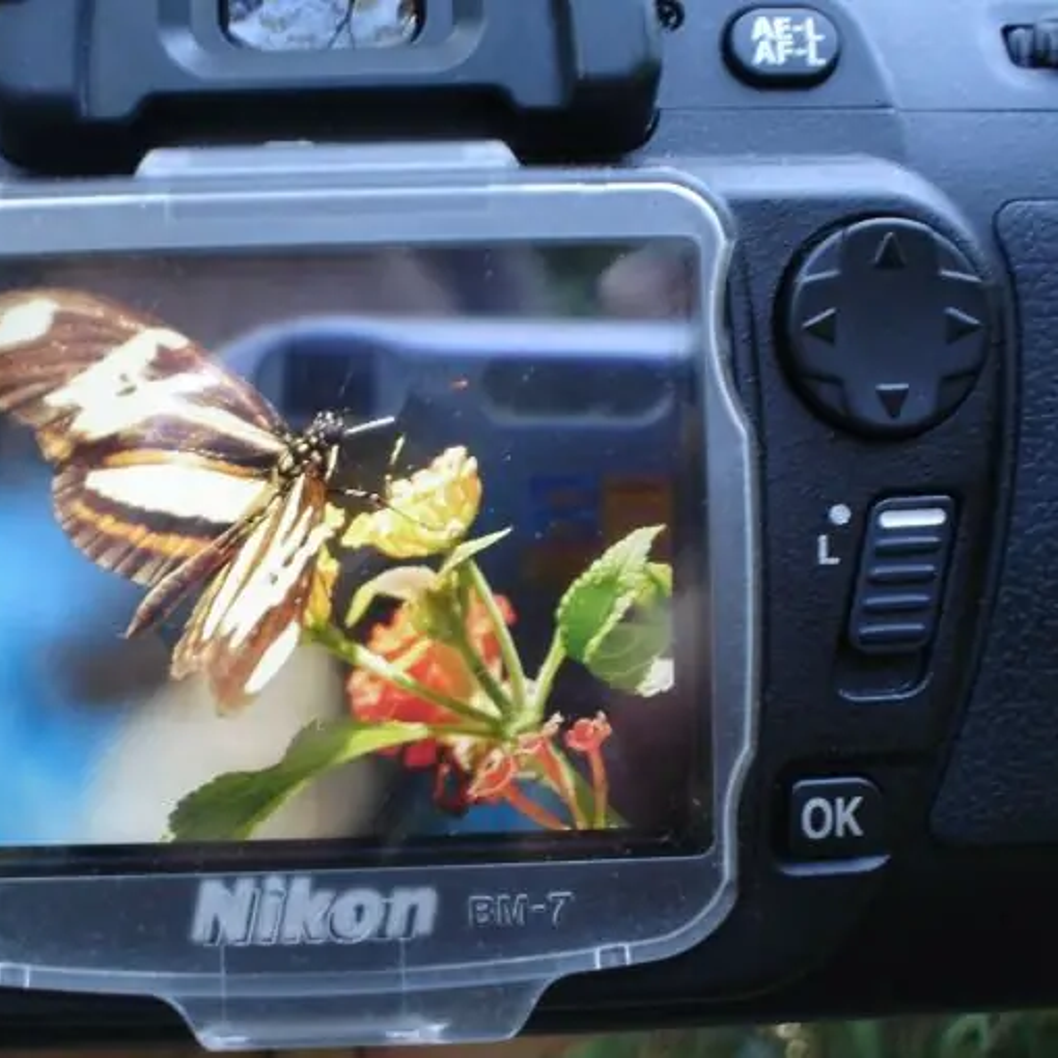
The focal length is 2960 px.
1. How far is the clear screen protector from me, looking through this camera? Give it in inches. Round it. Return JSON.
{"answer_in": 8}
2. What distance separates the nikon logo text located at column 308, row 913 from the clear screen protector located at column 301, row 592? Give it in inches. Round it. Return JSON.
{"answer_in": 1}
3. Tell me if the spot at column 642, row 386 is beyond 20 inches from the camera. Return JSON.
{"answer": false}
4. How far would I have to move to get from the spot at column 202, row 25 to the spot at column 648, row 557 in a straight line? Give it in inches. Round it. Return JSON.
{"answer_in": 2}
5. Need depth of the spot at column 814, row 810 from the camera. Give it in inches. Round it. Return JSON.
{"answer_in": 8}
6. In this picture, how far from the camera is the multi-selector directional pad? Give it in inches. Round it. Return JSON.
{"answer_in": 8}
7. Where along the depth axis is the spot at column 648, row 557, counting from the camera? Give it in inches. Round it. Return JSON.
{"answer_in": 8}
